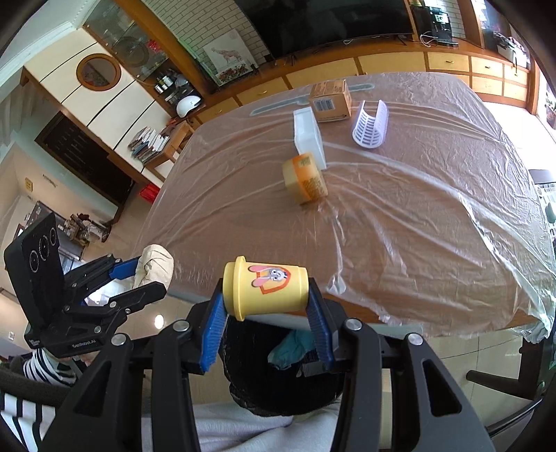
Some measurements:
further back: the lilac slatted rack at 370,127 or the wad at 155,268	the lilac slatted rack
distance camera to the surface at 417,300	5.5 inches
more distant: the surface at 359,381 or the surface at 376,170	the surface at 376,170
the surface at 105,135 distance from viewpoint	52.3 inches
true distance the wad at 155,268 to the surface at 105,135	78.2 inches
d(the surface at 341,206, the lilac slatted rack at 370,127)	4.4 inches
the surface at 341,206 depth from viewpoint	8.5 inches
